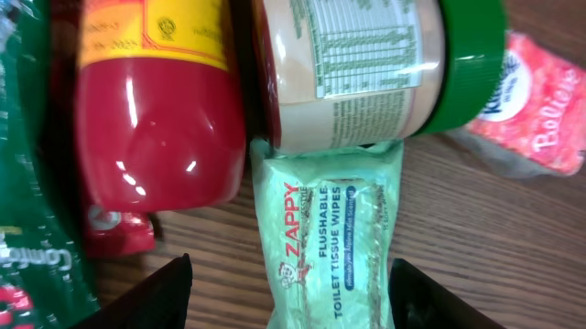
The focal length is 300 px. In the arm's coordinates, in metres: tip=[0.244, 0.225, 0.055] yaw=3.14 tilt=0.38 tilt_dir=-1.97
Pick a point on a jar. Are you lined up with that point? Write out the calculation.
Jar: at (381, 67)
Spot straight below the gripper: (276, 231)
Error right in the image ~ 0.031 m
Error up in the image ~ 0.066 m
Image right, in the arm's axes = (cos(yaw), sin(yaw)) = (cos(3.14), sin(3.14)) = (-1.000, 0.002)
Image up, in the arm's axes = (-sin(yaw), cos(yaw)) = (-0.002, -1.000)
Move = error right * image right + error up * image up = 0.031 * (-1.000, 0.002) + 0.066 * (-0.002, -1.000) = (-0.031, -0.066) m
Goal = tip + move = (0.244, 0.225) + (-0.031, -0.066) = (0.213, 0.159) m
Distance to move = sqrt((-0.031)**2 + (-0.066)**2) = 0.073 m
Lined up (within 0.02 m)? 0.073 >= 0.02, so no
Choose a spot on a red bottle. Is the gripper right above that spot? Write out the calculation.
Red bottle: at (161, 138)
Spot straight below the gripper: (276, 231)
Error right in the image ~ -0.041 m
Error up in the image ~ 0.042 m
Image right, in the arm's axes = (cos(yaw), sin(yaw)) = (cos(3.14), sin(3.14)) = (-1.000, 0.002)
Image up, in the arm's axes = (-sin(yaw), cos(yaw)) = (-0.002, -1.000)
Move = error right * image right + error up * image up = -0.041 * (-1.000, 0.002) + 0.042 * (-0.002, -1.000) = (0.041, -0.042) m
Goal = tip + move = (0.244, 0.225) + (0.041, -0.042) = (0.285, 0.183) m
Distance to move = sqrt(0.041**2 + (-0.042)**2) = 0.059 m
Lined up (within 0.02 m)? 0.059 >= 0.02, so no
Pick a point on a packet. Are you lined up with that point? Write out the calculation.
Packet: at (326, 192)
Spot straight below the gripper: (276, 231)
Error right in the image ~ 0.022 m
Error up in the image ~ 0.019 m
Image right, in the arm's axes = (cos(yaw), sin(yaw)) = (cos(3.14), sin(3.14)) = (-1.000, 0.002)
Image up, in the arm's axes = (-sin(yaw), cos(yaw)) = (-0.002, -1.000)
Move = error right * image right + error up * image up = 0.022 * (-1.000, 0.002) + 0.019 * (-0.002, -1.000) = (-0.022, -0.019) m
Goal = tip + move = (0.244, 0.225) + (-0.022, -0.019) = (0.222, 0.206) m
Distance to move = sqrt((-0.022)**2 + (-0.019)**2) = 0.029 m
Lined up (within 0.02 m)? 0.029 >= 0.02, so no
